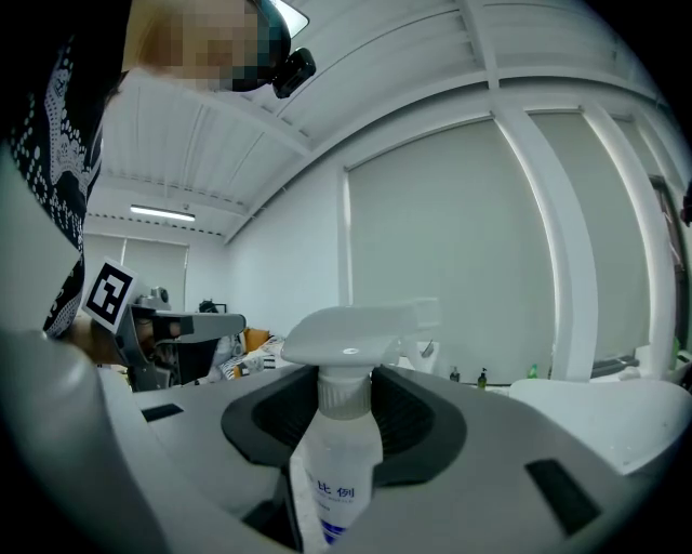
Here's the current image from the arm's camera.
Q: Next, the distance between pixel x=304, y=154 and pixel x=482, y=328. I need it in centimetres. Leave out the unit.
A: 227
Q: Find the depth of pixel x=482, y=328. I need it in centimetres. Leave out the unit.
A: 87
Q: Pixel x=304, y=154 is how far from the camera (centimetres)? Leave out the unit.
A: 152
Q: Depth to pixel x=375, y=255, please. I need it in centimetres. Leave out the unit.
A: 140
Q: Could you work out the distance between pixel x=495, y=262 and pixel x=301, y=147 (centimetres)? Leave out the unit.
A: 203
